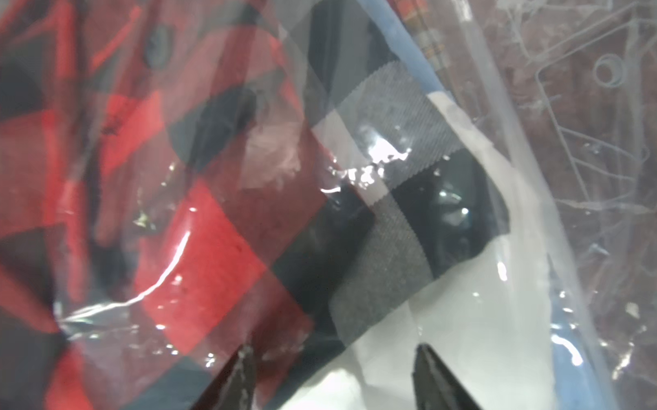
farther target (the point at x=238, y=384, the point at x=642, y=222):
point at x=642, y=222
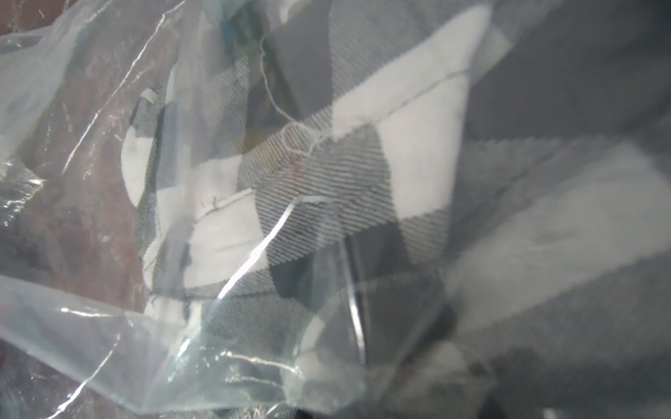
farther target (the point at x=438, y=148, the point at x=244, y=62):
point at x=244, y=62
